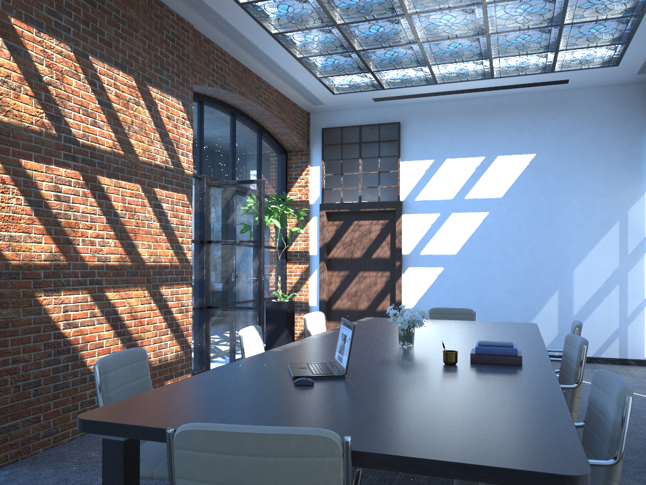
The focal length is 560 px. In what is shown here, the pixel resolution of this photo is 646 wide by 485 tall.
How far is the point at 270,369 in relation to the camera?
312 cm

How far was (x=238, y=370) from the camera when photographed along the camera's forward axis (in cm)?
309

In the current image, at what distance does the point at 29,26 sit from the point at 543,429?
4.23 metres

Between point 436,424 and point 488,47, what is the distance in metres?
5.84

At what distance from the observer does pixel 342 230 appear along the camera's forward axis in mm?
9390

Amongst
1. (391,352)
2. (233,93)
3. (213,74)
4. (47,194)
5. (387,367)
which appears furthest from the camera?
(233,93)

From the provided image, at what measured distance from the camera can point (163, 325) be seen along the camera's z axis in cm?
557

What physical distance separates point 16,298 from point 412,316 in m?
2.78

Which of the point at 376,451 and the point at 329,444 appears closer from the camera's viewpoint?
the point at 329,444

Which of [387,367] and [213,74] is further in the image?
[213,74]

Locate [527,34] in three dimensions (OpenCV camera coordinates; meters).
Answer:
(2.31, -2.60, 6.32)

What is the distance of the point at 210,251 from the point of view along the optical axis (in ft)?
23.5

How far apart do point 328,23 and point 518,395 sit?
482cm

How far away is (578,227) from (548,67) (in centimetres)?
233

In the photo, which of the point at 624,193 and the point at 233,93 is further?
the point at 624,193

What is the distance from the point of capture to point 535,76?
7.65m

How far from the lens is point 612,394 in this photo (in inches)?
89.7

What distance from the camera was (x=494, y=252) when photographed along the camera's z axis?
8541 millimetres

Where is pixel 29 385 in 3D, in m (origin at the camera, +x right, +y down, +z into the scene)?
(-2.12, 0.87, 4.04)

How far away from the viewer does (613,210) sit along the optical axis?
8011 millimetres

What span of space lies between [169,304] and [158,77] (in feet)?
7.33

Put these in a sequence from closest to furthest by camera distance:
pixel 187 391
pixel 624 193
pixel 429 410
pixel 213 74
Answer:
pixel 429 410 → pixel 187 391 → pixel 213 74 → pixel 624 193

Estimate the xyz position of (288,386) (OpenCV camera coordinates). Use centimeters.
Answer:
(-16, 58, 268)
